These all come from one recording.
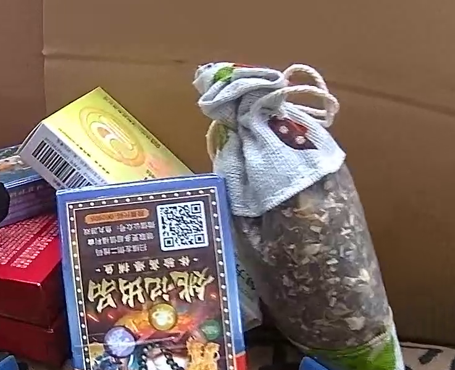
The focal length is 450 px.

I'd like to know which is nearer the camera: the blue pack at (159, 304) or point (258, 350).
blue pack at (159, 304)
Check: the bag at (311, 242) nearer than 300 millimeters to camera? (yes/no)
yes
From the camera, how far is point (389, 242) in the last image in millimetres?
227
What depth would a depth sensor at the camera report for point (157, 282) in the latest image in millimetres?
153
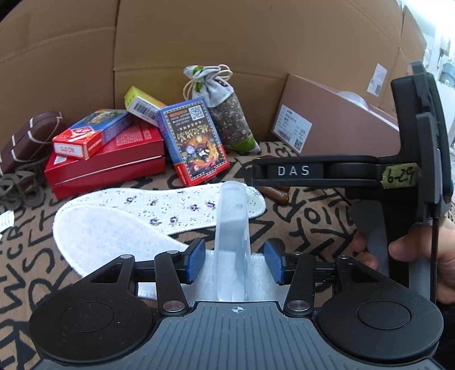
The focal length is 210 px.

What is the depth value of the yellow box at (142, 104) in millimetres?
202
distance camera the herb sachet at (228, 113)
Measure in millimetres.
247
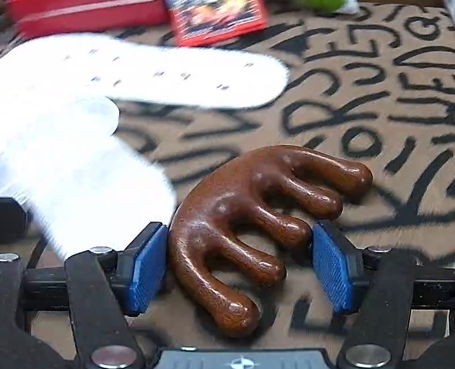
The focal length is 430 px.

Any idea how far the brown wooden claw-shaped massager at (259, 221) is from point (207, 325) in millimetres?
42
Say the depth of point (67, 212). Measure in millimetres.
183
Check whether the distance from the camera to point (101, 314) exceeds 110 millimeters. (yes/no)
no
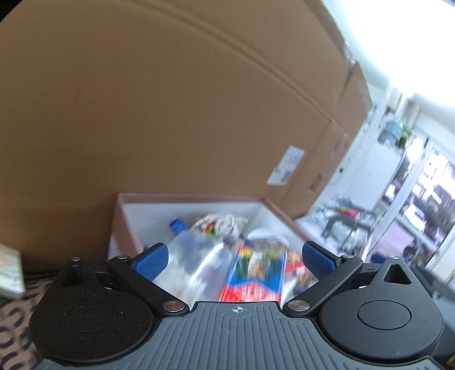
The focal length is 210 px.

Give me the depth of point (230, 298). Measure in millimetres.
191
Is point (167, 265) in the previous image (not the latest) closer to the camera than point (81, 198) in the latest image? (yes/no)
yes
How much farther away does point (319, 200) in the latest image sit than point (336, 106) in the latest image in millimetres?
450
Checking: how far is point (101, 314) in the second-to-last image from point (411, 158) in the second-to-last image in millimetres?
170
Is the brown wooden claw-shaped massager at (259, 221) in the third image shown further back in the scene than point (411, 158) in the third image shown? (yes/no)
no
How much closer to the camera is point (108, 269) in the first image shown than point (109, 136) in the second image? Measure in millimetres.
43
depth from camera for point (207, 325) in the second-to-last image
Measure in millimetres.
149
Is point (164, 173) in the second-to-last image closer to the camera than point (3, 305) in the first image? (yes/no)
no
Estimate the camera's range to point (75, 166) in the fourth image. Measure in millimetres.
172
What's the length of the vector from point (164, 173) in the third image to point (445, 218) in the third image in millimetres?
131
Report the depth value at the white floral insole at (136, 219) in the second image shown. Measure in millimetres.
178
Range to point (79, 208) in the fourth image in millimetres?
200
